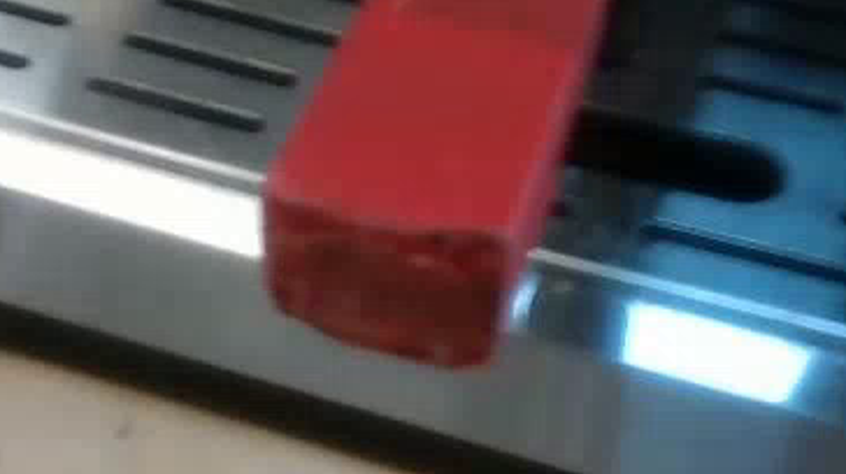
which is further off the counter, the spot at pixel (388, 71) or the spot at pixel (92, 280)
The spot at pixel (388, 71)
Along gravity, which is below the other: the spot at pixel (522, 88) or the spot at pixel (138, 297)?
The spot at pixel (138, 297)
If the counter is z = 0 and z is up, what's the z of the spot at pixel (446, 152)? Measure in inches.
Around 5.9 inches
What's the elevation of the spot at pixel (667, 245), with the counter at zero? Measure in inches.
Around 2.2 inches
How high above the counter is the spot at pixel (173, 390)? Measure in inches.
Around 0.0 inches
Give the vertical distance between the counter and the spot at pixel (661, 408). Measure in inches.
Around 1.7 inches
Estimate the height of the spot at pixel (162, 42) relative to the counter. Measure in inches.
Around 2.2 inches
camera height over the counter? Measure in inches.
Around 8.8 inches
